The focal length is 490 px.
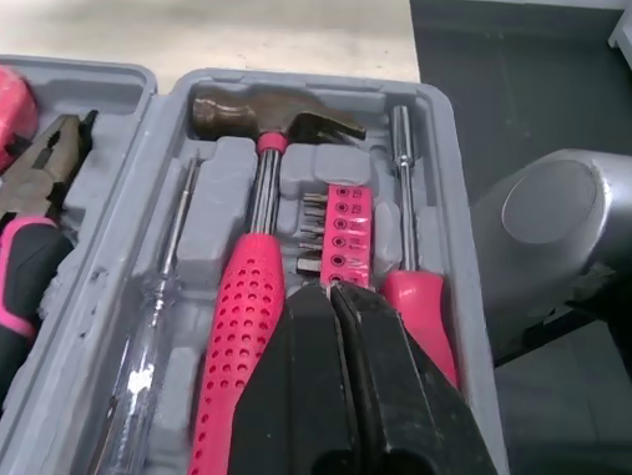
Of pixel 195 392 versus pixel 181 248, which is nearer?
pixel 195 392

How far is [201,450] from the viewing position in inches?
4.83

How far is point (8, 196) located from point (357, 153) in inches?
5.11

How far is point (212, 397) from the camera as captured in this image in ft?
0.434

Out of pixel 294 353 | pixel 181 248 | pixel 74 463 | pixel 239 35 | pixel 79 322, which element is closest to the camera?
pixel 294 353

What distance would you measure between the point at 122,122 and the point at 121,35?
10.4 centimetres

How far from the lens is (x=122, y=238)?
0.525ft

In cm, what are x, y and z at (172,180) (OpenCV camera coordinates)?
(-5.3, -2.1, 18.2)

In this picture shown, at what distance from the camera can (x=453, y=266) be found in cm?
16.1

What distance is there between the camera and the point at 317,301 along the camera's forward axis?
83mm

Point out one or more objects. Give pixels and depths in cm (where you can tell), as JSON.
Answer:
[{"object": "clear tester screwdriver", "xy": [142, 373]}, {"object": "bit holder", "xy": [333, 233], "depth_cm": 17.1}]

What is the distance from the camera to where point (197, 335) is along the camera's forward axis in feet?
0.506

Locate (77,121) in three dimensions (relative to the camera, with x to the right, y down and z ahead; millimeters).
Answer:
(-98, -48, 199)

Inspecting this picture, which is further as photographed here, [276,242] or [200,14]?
[200,14]

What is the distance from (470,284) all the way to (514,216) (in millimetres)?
209

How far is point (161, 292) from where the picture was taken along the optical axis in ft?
0.512

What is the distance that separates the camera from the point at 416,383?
0.211ft

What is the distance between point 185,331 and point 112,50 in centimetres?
18.5
